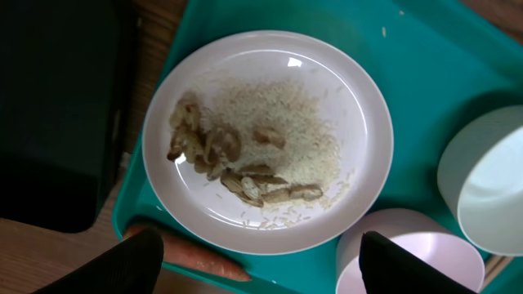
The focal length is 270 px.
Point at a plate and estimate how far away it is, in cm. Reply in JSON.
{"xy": [262, 56], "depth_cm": 18.2}
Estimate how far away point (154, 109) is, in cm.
18.3
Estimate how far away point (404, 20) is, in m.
0.18
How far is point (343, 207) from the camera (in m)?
0.23
